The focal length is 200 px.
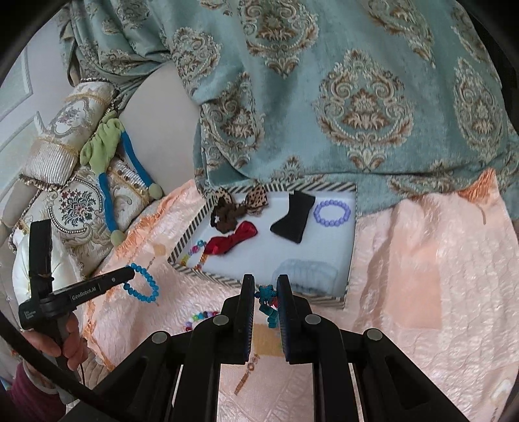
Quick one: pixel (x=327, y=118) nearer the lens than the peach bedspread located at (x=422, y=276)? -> nope
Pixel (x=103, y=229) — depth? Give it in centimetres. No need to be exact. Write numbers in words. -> fifty-nine centimetres
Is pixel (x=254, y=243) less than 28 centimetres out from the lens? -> nope
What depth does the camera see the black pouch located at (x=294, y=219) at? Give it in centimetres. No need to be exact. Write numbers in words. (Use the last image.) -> thirty-three centimetres
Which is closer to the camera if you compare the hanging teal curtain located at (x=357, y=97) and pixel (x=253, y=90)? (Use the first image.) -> the hanging teal curtain located at (x=357, y=97)
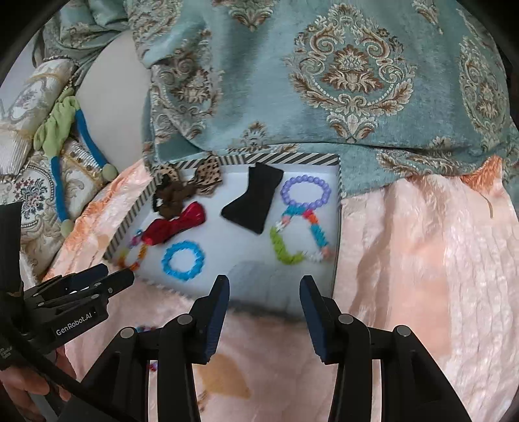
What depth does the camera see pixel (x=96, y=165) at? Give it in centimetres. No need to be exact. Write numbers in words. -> fifty-six centimetres
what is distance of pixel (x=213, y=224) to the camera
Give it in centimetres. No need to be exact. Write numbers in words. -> twenty-seven centimetres
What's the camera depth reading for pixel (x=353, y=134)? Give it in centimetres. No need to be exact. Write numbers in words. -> twenty-seven centimetres
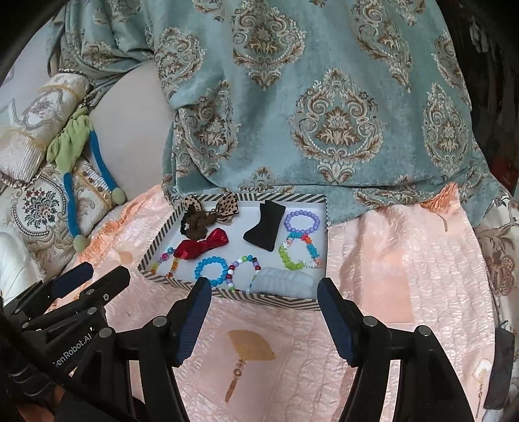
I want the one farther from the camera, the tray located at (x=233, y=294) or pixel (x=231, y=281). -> pixel (x=231, y=281)
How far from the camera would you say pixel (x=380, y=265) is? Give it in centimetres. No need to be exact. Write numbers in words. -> twenty-eight centimetres
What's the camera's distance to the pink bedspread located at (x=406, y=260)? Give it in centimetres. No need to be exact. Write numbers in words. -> twenty-seven centimetres
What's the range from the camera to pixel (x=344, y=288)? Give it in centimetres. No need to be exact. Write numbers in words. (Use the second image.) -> eighteen centimetres
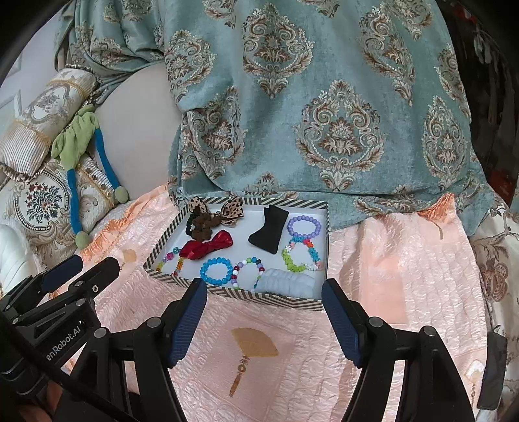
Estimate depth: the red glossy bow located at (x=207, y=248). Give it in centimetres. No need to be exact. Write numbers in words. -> thirty-seven centimetres
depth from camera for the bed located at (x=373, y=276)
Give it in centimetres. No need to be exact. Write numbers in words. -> twenty-nine centimetres
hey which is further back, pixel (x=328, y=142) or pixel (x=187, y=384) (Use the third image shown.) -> pixel (x=328, y=142)
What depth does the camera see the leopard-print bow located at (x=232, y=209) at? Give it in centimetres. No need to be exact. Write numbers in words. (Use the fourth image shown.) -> forty-four centimetres
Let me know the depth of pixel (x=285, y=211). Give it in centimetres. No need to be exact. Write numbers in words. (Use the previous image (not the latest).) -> forty-one centimetres
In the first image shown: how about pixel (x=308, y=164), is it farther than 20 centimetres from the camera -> yep
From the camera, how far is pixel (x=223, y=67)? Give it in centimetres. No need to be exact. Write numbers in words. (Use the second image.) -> twenty-five centimetres
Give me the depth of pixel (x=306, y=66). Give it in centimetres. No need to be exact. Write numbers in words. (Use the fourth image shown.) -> thirty-four centimetres
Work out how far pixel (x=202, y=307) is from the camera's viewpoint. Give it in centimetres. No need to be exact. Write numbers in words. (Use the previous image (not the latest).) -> ten centimetres
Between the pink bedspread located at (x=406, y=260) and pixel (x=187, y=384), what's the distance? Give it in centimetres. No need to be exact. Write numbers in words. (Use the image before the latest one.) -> thirty-eight centimetres
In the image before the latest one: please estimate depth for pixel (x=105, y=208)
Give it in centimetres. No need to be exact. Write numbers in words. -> sixty-three centimetres
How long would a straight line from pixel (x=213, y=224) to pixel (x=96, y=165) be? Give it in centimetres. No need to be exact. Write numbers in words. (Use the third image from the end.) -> seventy centimetres
